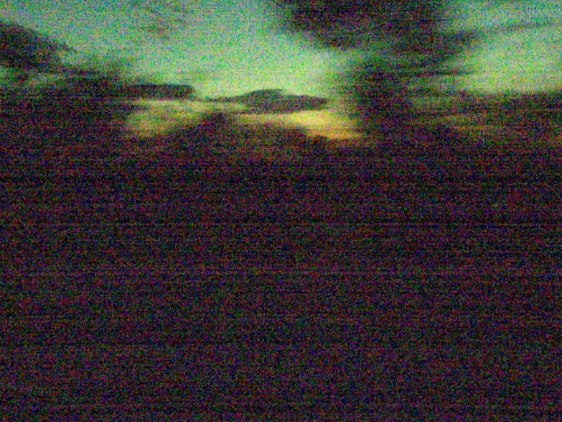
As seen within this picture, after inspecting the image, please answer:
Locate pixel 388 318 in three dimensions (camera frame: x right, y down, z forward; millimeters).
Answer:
(1297, 1241, 8573)

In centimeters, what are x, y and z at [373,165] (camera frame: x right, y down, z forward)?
(224, -106, 1702)

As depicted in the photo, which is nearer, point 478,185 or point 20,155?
point 478,185

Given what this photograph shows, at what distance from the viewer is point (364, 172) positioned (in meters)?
17.5

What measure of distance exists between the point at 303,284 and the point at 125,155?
40.6 ft

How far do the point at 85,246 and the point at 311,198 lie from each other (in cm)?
603

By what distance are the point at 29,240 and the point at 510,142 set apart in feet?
38.0

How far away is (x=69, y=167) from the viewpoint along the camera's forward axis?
23.2m

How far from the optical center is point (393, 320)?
848 cm

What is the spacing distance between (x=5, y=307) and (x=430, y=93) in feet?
40.1

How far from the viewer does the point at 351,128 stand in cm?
1740

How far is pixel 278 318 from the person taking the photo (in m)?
8.59

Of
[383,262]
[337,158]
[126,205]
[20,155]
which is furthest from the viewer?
[20,155]

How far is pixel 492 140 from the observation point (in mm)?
16561

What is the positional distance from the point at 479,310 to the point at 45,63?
18777 mm

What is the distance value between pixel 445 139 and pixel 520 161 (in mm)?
1893

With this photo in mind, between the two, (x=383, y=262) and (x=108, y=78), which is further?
(x=108, y=78)

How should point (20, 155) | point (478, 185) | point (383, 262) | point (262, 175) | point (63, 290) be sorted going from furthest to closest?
point (20, 155)
point (262, 175)
point (478, 185)
point (383, 262)
point (63, 290)

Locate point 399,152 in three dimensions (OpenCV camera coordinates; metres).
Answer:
(3.00, -1.44, 17.80)

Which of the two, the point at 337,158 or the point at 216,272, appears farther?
the point at 337,158

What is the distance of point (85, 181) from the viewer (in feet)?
74.7

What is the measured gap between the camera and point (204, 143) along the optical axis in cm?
1996

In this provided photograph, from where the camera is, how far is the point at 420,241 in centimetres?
1511
